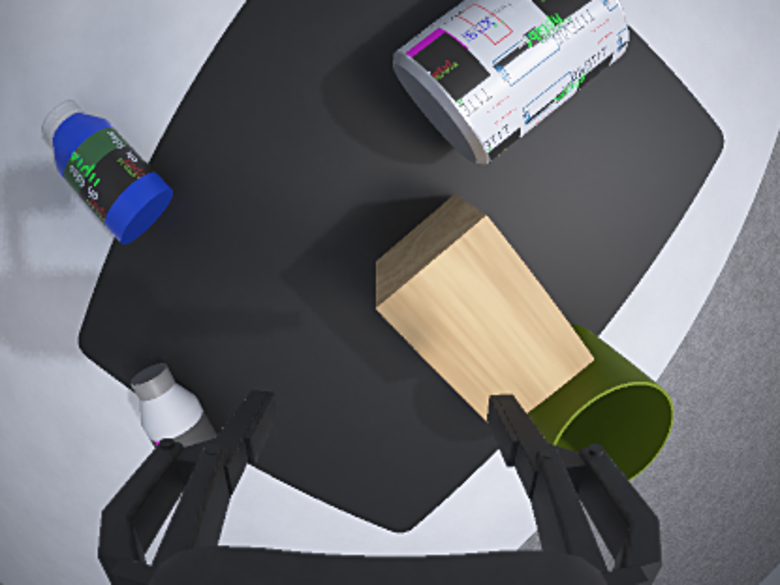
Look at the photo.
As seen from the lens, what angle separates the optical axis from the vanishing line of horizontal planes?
70 deg

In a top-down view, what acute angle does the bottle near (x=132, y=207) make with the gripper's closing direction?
45 deg

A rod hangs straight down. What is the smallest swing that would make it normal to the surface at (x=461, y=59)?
20 deg

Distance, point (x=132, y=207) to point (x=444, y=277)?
17 cm

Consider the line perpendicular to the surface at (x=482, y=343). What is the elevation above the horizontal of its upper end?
90 deg

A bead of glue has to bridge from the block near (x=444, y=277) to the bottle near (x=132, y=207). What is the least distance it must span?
13 cm

